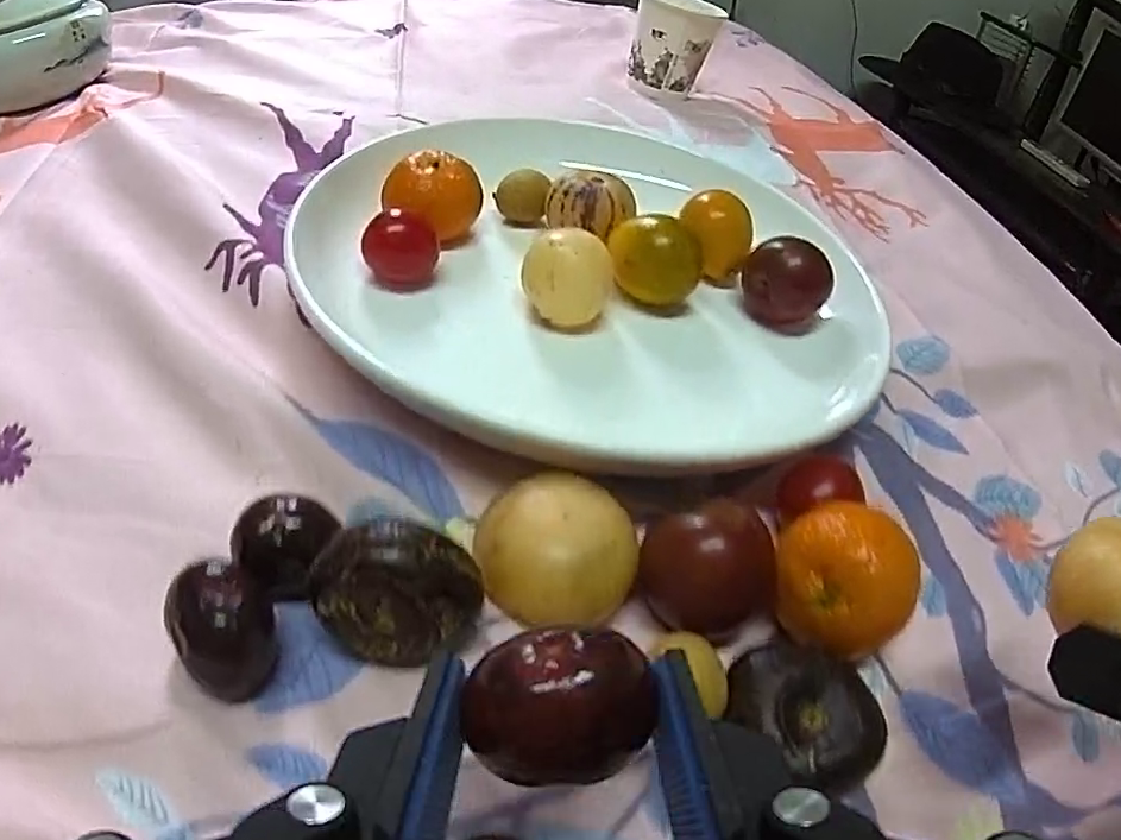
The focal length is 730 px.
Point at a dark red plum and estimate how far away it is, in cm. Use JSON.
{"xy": [559, 703], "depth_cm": 10.6}
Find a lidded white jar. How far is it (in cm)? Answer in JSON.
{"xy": [36, 46], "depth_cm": 37.6}
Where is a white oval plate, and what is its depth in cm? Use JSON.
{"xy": [616, 395], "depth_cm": 26.5}
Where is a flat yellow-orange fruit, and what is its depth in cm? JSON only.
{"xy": [1115, 581], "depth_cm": 12.9}
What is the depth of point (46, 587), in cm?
18.1
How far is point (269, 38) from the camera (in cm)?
50.8
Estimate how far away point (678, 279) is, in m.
0.290
